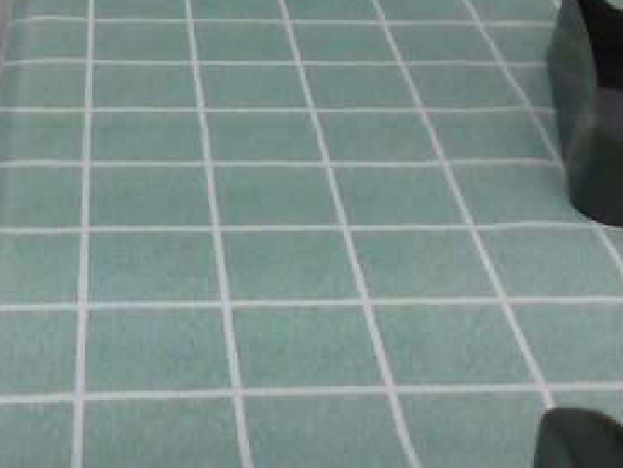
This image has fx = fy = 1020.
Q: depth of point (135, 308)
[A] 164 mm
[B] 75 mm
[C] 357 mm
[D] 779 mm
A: C
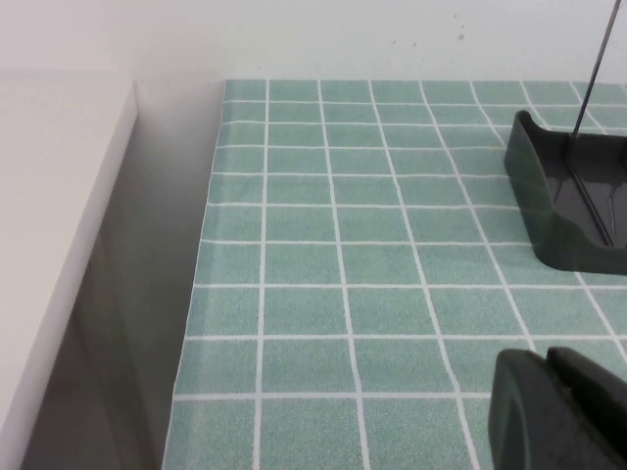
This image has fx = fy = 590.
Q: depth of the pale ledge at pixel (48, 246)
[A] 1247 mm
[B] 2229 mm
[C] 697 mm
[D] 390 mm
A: D
